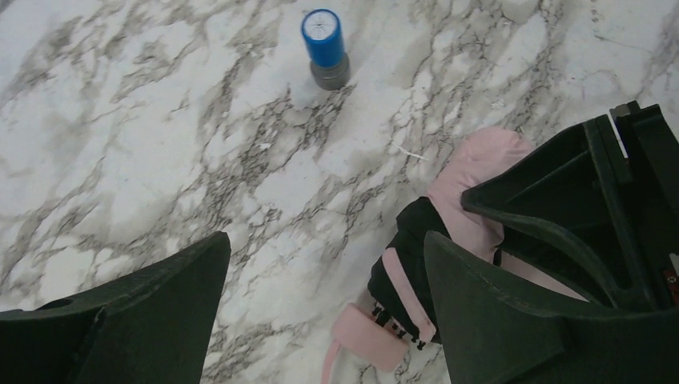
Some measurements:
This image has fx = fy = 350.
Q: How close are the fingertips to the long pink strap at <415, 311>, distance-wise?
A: Roughly 9.2 cm
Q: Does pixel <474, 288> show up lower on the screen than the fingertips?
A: Yes
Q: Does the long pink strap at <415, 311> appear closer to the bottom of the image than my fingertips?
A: Yes
